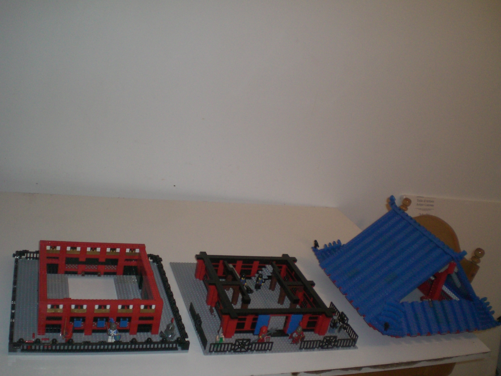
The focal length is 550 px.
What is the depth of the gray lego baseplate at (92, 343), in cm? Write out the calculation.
Edges: (11, 301), (175, 301)
Physical size ≈ 37.3 cm
Size in the image = 175 - 11 = 164 px
Depth = focal length × physical size / size in the image = 550 × 37.3 / 164 = 125.1 cm
